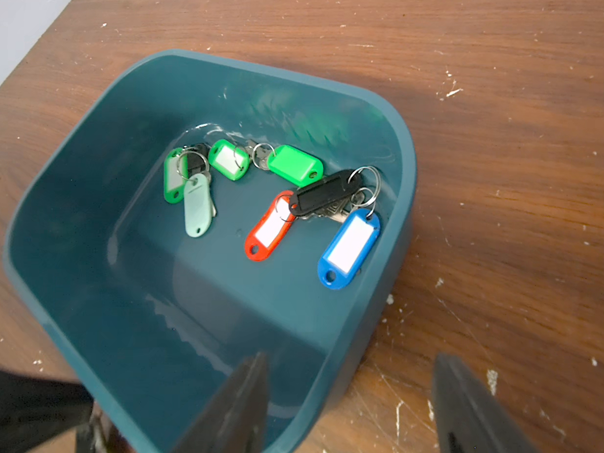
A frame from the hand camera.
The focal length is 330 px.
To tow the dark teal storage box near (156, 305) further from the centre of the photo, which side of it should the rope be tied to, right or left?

left

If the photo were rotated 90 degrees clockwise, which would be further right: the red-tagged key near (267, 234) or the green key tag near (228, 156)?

the green key tag

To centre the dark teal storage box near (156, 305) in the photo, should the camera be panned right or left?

left

